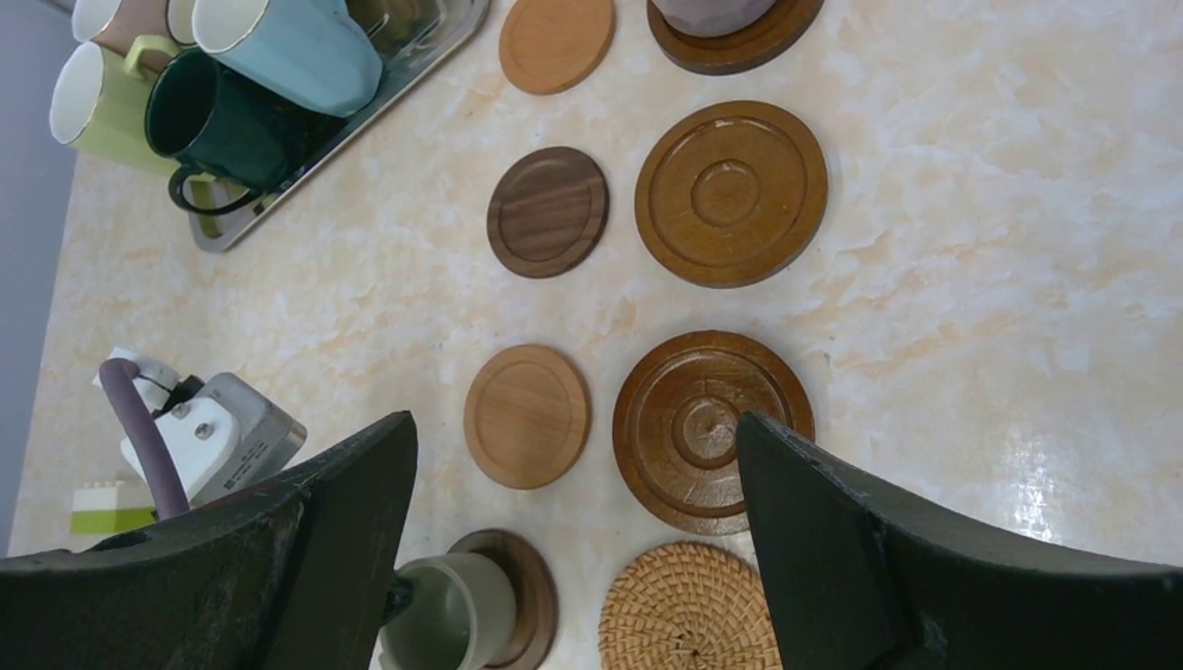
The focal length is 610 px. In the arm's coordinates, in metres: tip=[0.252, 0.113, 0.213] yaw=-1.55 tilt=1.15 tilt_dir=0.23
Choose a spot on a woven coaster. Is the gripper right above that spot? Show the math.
Woven coaster: pixel (691, 607)
Where the gripper would land: (739, 456)
Error right in the picture ≈ -0.030 m
Error up in the picture ≈ -0.078 m
Picture right, in the arm's axes = (cos(yaw), sin(yaw)) = (cos(-1.55), sin(-1.55)) = (0.021, -1.000)
Picture up, in the arm's axes = (-sin(yaw), cos(yaw)) = (1.000, 0.021)
Move = error right × picture right + error up × picture up = -0.030 × (0.021, -1.000) + (-0.078) × (1.000, 0.021) = (-0.079, 0.028) m
Goal = tip + move = (0.252, 0.113) + (-0.079, 0.028) = (0.173, 0.141) m
Length of the move = √((-0.079)² + 0.028²) = 0.084 m
Lined up (within 0.02 m)? 0.084 ≥ 0.02, so no
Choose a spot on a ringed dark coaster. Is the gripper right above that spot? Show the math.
Ringed dark coaster: pixel (712, 426)
Where the gripper would land: (739, 456)
Error right in the picture ≈ -0.013 m
Error up in the picture ≈ 0.016 m
Picture right, in the arm's axes = (cos(yaw), sin(yaw)) = (cos(-1.55), sin(-1.55)) = (0.021, -1.000)
Picture up, in the arm's axes = (-sin(yaw), cos(yaw)) = (1.000, 0.021)
Move = error right × picture right + error up × picture up = -0.013 × (0.021, -1.000) + 0.016 × (1.000, 0.021) = (0.016, 0.013) m
Goal = tip + move = (0.252, 0.113) + (0.016, 0.013) = (0.268, 0.126) m
Length of the move = √(0.016² + 0.013²) = 0.021 m
Lined up (within 0.02 m)? 0.021 ≥ 0.02, so no
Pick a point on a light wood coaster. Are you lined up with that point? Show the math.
Light wood coaster: pixel (526, 415)
Where the gripper would land: (739, 456)
Error right in the picture ≈ -0.129 m
Error up in the picture ≈ 0.028 m
Picture right, in the arm's axes = (cos(yaw), sin(yaw)) = (cos(-1.55), sin(-1.55)) = (0.021, -1.000)
Picture up, in the arm's axes = (-sin(yaw), cos(yaw)) = (1.000, 0.021)
Move = error right × picture right + error up × picture up = -0.129 × (0.021, -1.000) + 0.028 × (1.000, 0.021) = (0.025, 0.130) m
Goal = tip + move = (0.252, 0.113) + (0.025, 0.130) = (0.277, 0.243) m
Length of the move = √(0.025² + 0.130²) = 0.132 m
Lined up (within 0.02 m)? 0.132 ≥ 0.02, so no
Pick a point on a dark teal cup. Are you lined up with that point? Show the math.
Dark teal cup: pixel (223, 119)
Where the gripper would land: (739, 456)
Error right in the picture ≈ -0.347 m
Error up in the picture ≈ 0.247 m
Picture right, in the arm's axes = (cos(yaw), sin(yaw)) = (cos(-1.55), sin(-1.55)) = (0.021, -1.000)
Picture up, in the arm's axes = (-sin(yaw), cos(yaw)) = (1.000, 0.021)
Move = error right × picture right + error up × picture up = -0.347 × (0.021, -1.000) + 0.247 × (1.000, 0.021) = (0.240, 0.352) m
Goal = tip + move = (0.252, 0.113) + (0.240, 0.352) = (0.492, 0.465) m
Length of the move = √(0.240² + 0.352²) = 0.426 m
Lined up (within 0.02 m)? 0.426 ≥ 0.02, so no
